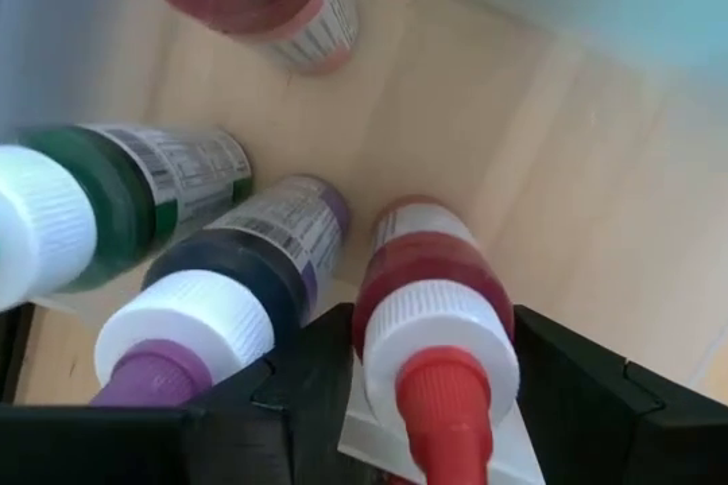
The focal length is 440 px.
**Question:** If a cover slid in from the right edge of the image, would the purple-capped bottle at (229, 291) be hidden after or before the green-capped bottle at (81, 202)?
**Answer:** Before

**Question:** If you slide a card upward over the picture from the bottom, which of the green-capped bottle at (81, 202) or the purple-capped bottle at (229, 291) disappears later?
**Answer:** The green-capped bottle

**Question:** Turn the image upside down: which of the purple-capped bottle at (229, 291) or the green-capped bottle at (81, 202) would now appear higher?
**Answer:** The purple-capped bottle

**Question:** With the camera's rightward direction counted as positive, is the sideways correction the gripper needs to line up with the green-capped bottle at (81, 202) negative or positive?
**Answer:** Negative

**Question:** If the arm must stay on the far side of the purple-capped bottle at (229, 291) from the upright red-capped bottle at (433, 317), which side of the purple-capped bottle at (229, 291) should it be on, right or left?
**Answer:** Left

